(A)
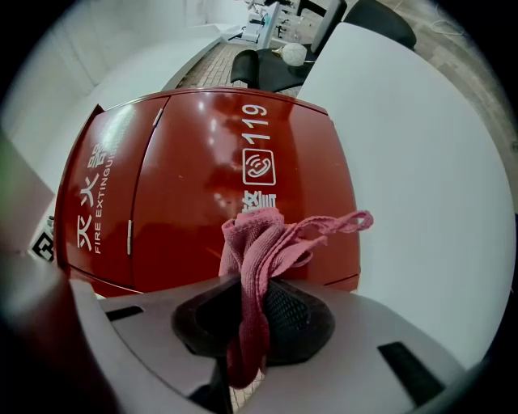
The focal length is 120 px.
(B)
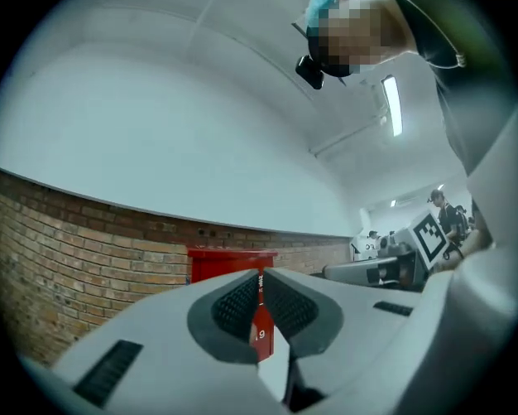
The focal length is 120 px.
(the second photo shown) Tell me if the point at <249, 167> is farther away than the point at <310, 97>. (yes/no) No
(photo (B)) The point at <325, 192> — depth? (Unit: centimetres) 182.9
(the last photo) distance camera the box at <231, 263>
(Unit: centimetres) 41.2
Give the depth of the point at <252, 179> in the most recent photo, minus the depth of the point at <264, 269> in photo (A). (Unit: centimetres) 85.1
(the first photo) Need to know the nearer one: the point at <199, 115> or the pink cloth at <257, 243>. pink cloth at <257, 243>
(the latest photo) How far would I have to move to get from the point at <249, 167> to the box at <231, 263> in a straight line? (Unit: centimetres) 74.7
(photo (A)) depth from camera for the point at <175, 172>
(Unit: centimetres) 11.6
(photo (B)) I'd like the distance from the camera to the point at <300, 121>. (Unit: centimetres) 172.4
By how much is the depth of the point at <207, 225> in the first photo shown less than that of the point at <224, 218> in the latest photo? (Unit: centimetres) 61.3
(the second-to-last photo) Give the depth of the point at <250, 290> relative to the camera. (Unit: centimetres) 8.9
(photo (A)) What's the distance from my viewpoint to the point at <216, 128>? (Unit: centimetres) 13.3
